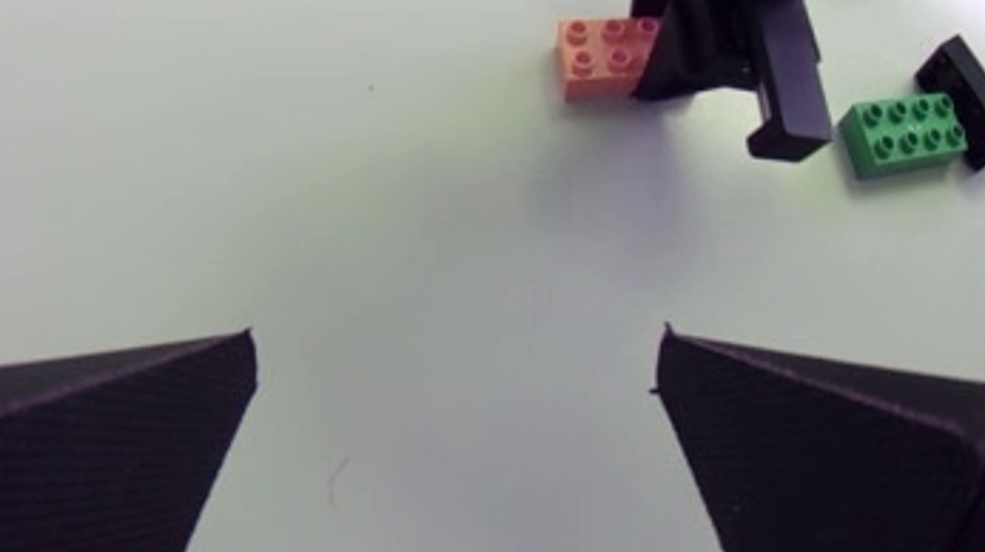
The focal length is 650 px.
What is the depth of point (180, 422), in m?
0.082
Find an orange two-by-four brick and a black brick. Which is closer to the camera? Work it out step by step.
Orange two-by-four brick: pixel (602, 58), depth ~ 27.2 cm
Black brick: pixel (966, 95), depth ~ 24.1 cm
Depths: 24.1 < 27.2
Answer: black brick
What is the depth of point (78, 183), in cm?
29.7
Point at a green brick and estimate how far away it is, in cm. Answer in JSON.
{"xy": [901, 135], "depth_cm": 24.6}
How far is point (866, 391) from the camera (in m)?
0.053
